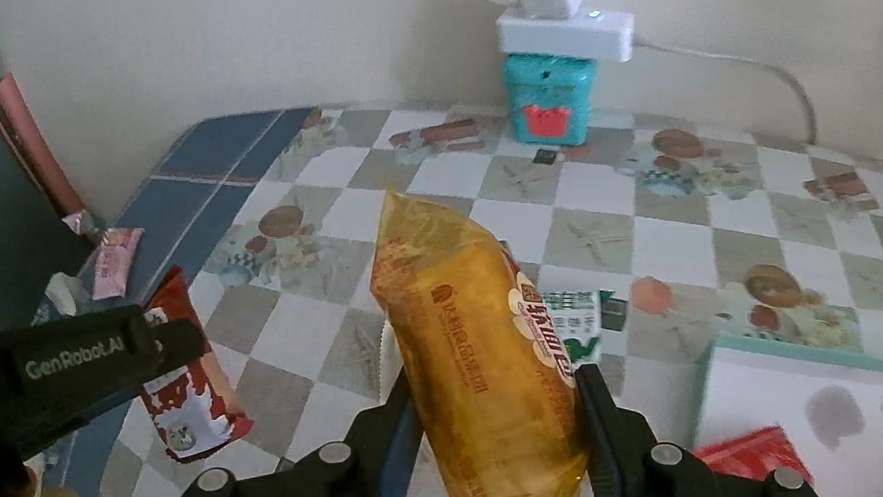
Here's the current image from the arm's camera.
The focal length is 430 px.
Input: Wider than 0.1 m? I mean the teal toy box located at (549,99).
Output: No.
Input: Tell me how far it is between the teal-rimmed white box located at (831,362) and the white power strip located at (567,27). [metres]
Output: 0.319 m.
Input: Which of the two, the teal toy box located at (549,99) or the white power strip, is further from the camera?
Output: The teal toy box.
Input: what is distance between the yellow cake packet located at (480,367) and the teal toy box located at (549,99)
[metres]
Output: 0.304 m.
